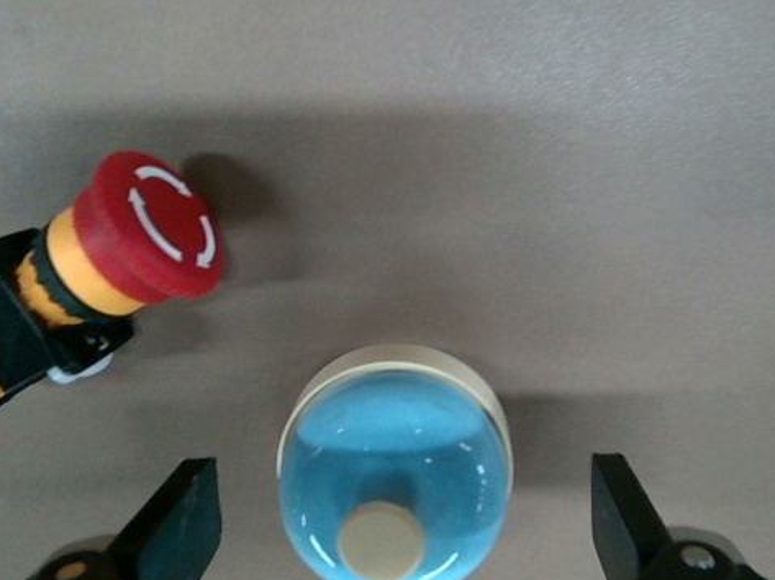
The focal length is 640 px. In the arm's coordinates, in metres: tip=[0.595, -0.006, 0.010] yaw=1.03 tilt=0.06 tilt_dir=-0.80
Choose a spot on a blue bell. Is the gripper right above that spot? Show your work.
Blue bell: at (392, 475)
Spot straight below the gripper: (404, 467)
Error right in the image: about -0.002 m
Error up in the image: about 0.008 m
Image right, in the arm's axes = (cos(yaw), sin(yaw)) = (cos(1.03), sin(1.03)) = (0.515, 0.857)
Image up, in the arm's axes = (-sin(yaw), cos(yaw)) = (-0.857, 0.515)
Move = error right * image right + error up * image up = -0.002 * (0.515, 0.857) + 0.008 * (-0.857, 0.515) = (-0.008, 0.002) m
Goal = tip + move = (0.595, -0.006) + (-0.008, 0.002) = (0.587, -0.004) m
Length of the move = sqrt((-0.008)^2 + 0.002^2) = 0.008 m
Lined up (within 0.02 m)? 0.008 < 0.02, so yes
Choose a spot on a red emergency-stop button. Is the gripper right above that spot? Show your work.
Red emergency-stop button: at (82, 269)
Spot straight below the gripper: (404, 467)
Error right in the image: about -0.068 m
Error up in the image: about 0.057 m
Image right, in the arm's axes = (cos(yaw), sin(yaw)) = (cos(1.03), sin(1.03)) = (0.515, 0.857)
Image up, in the arm's axes = (-sin(yaw), cos(yaw)) = (-0.857, 0.515)
Move = error right * image right + error up * image up = -0.068 * (0.515, 0.857) + 0.057 * (-0.857, 0.515) = (-0.084, -0.029) m
Goal = tip + move = (0.595, -0.006) + (-0.084, -0.029) = (0.511, -0.035) m
Length of the move = sqrt((-0.084)^2 + (-0.029)^2) = 0.089 m
Lined up (within 0.02 m)? 0.089 >= 0.02, so no
